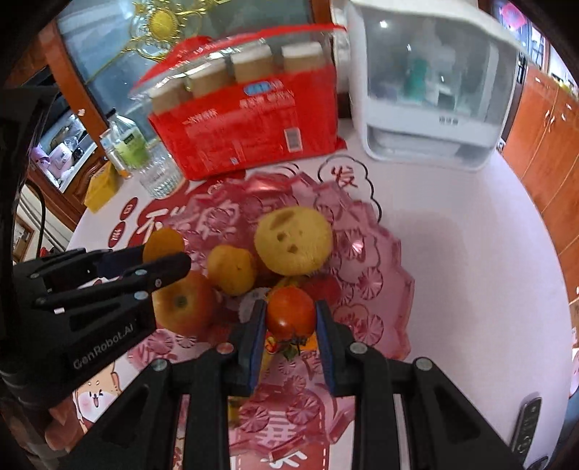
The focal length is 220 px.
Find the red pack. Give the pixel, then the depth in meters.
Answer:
(253, 130), 0.289 meters

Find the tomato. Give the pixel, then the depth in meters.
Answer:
(290, 313), 0.109 meters

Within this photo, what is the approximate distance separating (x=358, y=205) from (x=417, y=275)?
110 mm

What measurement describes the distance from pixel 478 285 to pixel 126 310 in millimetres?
322

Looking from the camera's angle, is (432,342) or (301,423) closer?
(301,423)

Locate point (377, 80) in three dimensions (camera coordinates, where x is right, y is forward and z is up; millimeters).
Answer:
(109, 202, 212)

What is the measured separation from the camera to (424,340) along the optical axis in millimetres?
185

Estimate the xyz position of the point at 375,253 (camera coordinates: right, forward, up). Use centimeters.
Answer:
(7.5, 18.5, -0.4)

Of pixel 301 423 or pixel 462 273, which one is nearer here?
pixel 301 423

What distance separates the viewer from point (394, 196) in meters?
0.282

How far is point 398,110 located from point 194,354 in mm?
374

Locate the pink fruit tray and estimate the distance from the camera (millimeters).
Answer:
(376,286), 177 millimeters

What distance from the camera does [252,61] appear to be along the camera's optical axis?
21.0cm

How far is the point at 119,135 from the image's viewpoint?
13.86 inches

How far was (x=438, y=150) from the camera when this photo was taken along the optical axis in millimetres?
276

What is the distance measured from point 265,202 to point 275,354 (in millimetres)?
165

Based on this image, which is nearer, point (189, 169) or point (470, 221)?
point (470, 221)

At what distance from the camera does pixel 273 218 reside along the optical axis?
0.660 ft

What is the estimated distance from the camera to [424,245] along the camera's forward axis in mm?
238

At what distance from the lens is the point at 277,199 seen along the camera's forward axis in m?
0.245
